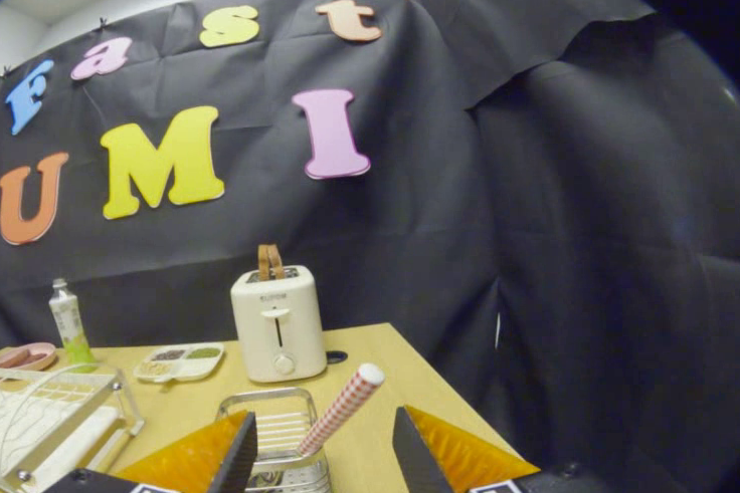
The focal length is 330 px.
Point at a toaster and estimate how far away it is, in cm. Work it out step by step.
Position in the image: (273, 303)
Opposite edges: (237, 331), (318, 318)
Span in the image = √((318 − 237)² + (331 − 318)²) = 82 px
Actual span ≈ 11.8 cm
Distance from the camera = focal length × actual span ÷ span in the image = 330 × 11.8 ÷ 82 = 47.5 cm
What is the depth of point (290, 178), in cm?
75.0
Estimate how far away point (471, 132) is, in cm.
74.8
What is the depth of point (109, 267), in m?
0.709
